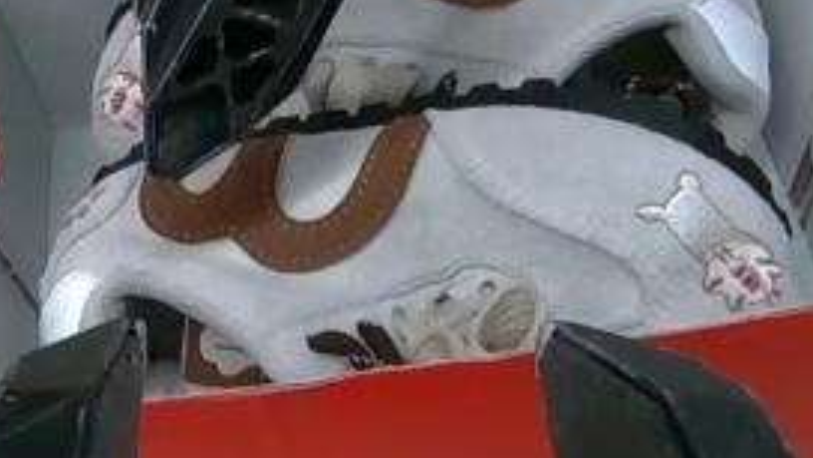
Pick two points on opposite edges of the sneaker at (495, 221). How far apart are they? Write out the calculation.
Physical size: about 14.2 cm
Opposite edges: (41, 289), (766, 182)
Size in the image = sqrt((766 - 41)^2 + (289 - 182)^2) = 733 px
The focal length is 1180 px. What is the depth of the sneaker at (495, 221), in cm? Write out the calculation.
Depth = focal length * physical size / size in the image = 1180 * 14.2 / 733 = 22.9 cm
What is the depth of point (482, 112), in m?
0.226
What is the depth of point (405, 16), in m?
0.256
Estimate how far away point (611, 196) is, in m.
0.215
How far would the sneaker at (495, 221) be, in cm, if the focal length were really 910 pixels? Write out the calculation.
Depth = focal length * physical size / size in the image = 910 * 14.2 / 733 = 17.6 cm
